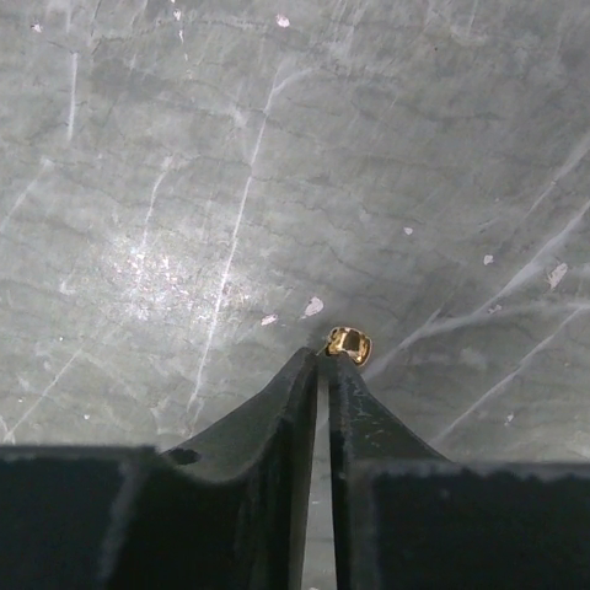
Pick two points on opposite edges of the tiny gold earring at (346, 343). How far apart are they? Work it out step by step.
Physical size ≈ 1.3 cm
Opposite edges: (328, 336), (369, 352)
Apparent size = √((369 − 328)² + (352 − 336)²) = 44 px
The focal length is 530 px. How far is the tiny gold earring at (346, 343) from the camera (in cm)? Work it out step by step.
Distance = focal length × physical size ÷ apparent size = 530 × 1.3 ÷ 44 = 15.7 cm
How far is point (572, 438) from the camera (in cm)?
16.1
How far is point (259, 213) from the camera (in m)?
0.140
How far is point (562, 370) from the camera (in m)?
0.154
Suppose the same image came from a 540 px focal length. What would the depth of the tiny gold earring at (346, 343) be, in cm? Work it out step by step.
Distance = focal length × physical size ÷ apparent size = 540 × 1.3 ÷ 44 = 16.0 cm
